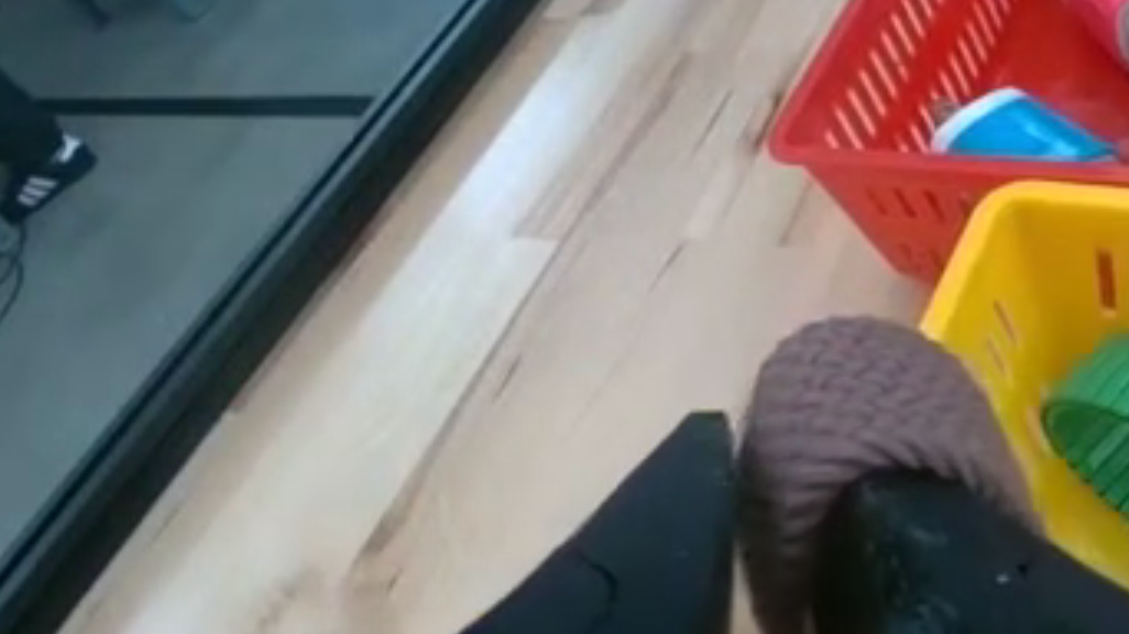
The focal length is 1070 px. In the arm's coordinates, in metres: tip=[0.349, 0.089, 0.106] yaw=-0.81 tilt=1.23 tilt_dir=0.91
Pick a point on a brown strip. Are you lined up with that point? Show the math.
Brown strip: at (853, 460)
Where the gripper would land, going straight down: below the picture
Error right in the picture: about 0.011 m
Error up in the picture: about -0.012 m (as if seen from straight overhead; perspective puts the point's pixel above the landing spot)
Picture right, in the arm's axes = (cos(yaw), sin(yaw)) = (cos(-0.81), sin(-0.81)) = (0.689, -0.724)
Picture up, in the arm's axes = (-sin(yaw), cos(yaw)) = (0.724, 0.689)
Move = error right * picture right + error up * picture up = 0.011 * (0.689, -0.724) + (-0.012) * (0.724, 0.689) = (-0.001, -0.016) m
Goal = tip + move = (0.349, 0.089) + (-0.001, -0.016) = (0.348, 0.073) m
Distance to move = sqrt((-0.001)^2 + (-0.016)^2) = 0.016 m
Lined up (within 0.02 m)? 0.016 < 0.02, so yes
